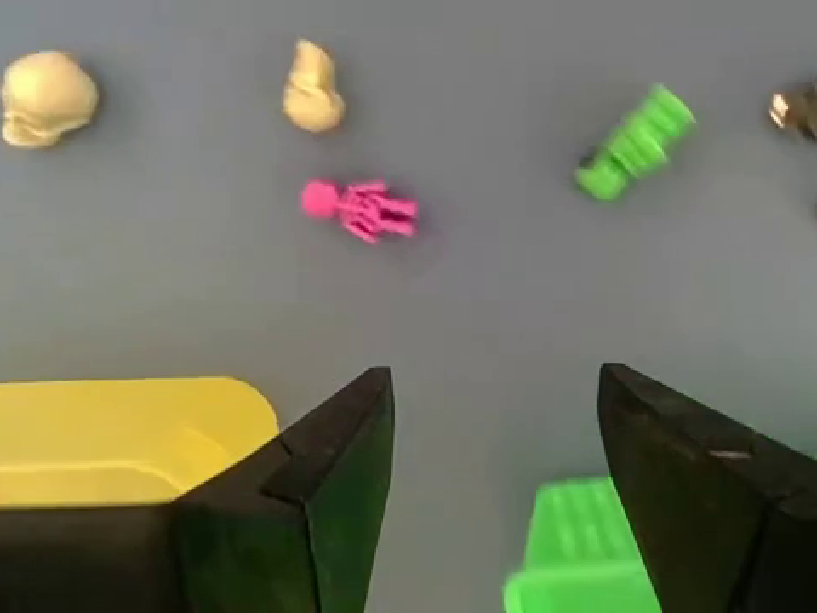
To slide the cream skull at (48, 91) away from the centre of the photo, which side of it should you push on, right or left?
Right.
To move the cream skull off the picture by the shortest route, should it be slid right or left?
Left.
